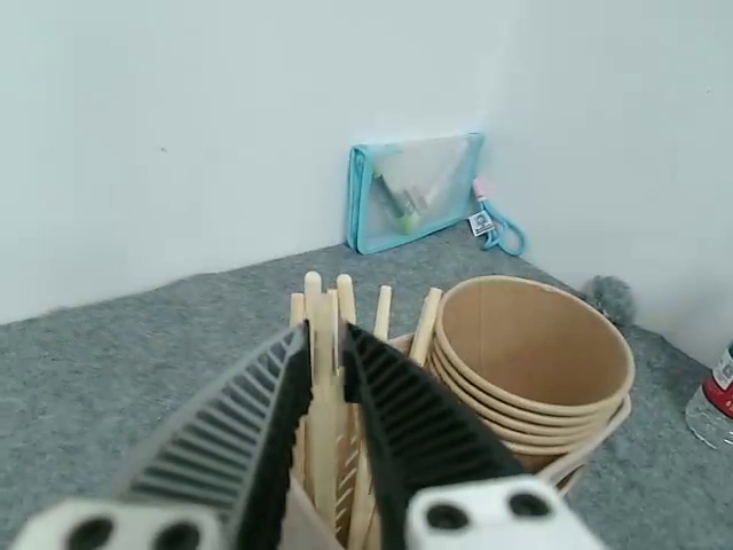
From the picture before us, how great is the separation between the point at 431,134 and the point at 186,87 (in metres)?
0.297

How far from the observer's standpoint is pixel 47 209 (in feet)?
1.240

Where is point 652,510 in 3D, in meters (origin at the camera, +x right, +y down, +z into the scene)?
(0.193, 0.157, 0.339)

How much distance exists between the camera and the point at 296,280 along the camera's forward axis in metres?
0.510

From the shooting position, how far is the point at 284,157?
1.607 ft

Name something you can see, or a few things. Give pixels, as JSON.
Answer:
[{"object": "bottle", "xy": [716, 402]}, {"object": "cups", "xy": [533, 356]}, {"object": "blue zip pouch", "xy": [418, 189]}]

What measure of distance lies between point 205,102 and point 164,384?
21.8 centimetres

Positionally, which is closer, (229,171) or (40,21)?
(40,21)

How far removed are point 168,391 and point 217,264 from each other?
0.161 meters

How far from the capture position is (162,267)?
467 millimetres

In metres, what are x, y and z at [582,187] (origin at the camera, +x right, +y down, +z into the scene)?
(0.245, -0.088, 0.565)

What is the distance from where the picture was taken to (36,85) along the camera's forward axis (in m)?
0.330

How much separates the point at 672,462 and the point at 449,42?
1.404 ft

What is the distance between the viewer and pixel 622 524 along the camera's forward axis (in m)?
0.324

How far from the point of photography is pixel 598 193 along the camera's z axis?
552 mm

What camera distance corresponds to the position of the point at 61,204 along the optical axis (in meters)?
0.384

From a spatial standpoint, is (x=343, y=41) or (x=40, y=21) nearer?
(x=40, y=21)

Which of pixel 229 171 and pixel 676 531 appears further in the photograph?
pixel 229 171
